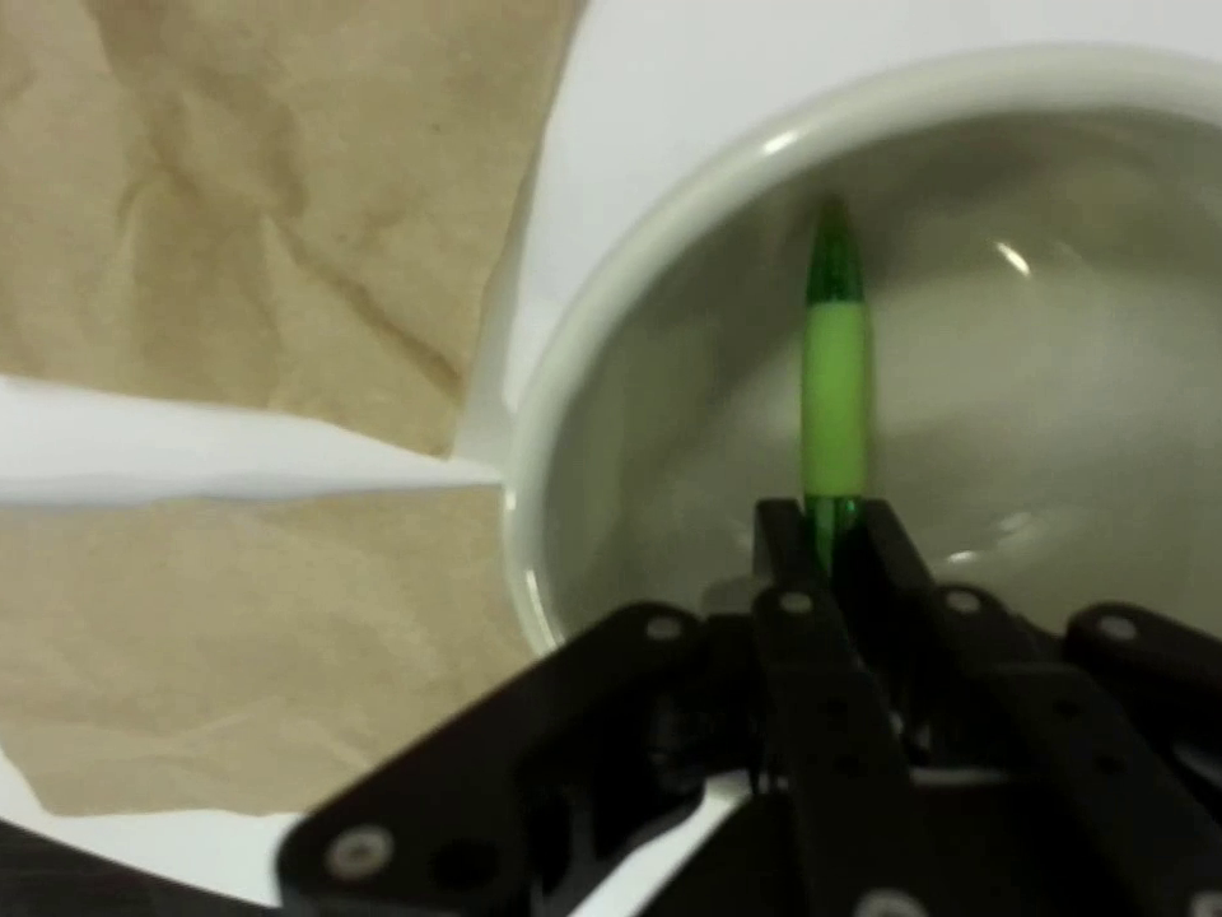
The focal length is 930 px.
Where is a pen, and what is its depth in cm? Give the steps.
Pixel: (835, 395)
Edge pixels: (836, 200), (836, 549)
Apparent size = 549 - 200 = 349 px
Actual size ~ 5.9 cm
Depth = focal length * actual size / apparent size = 930 * 5.9 / 349 = 15.7 cm
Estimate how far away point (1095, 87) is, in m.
0.13
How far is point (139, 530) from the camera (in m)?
0.20
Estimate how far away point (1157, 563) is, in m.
0.17
